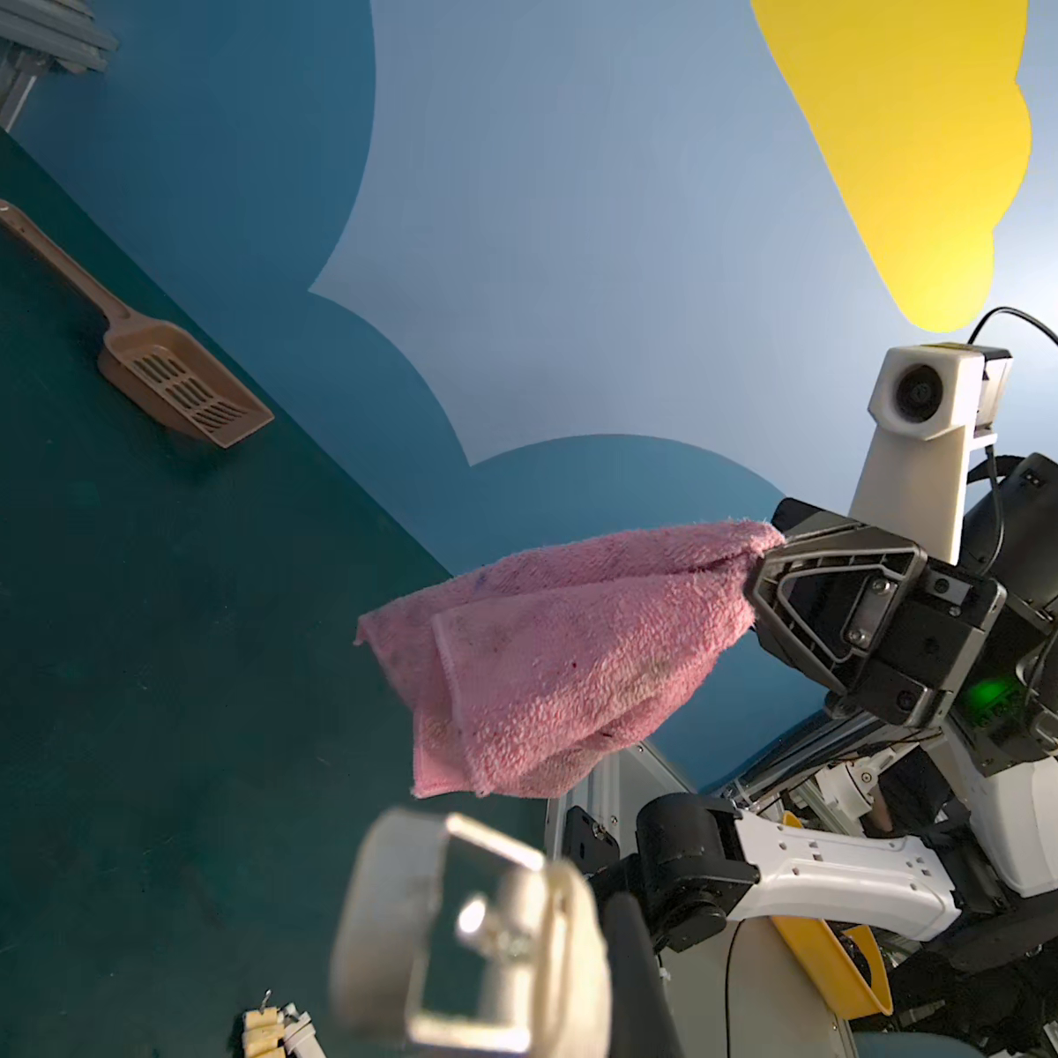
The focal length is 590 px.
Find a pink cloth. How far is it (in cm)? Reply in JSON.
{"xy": [541, 659], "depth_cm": 21.5}
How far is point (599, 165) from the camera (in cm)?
49.9
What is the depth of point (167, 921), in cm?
26.7
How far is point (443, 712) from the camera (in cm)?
22.1
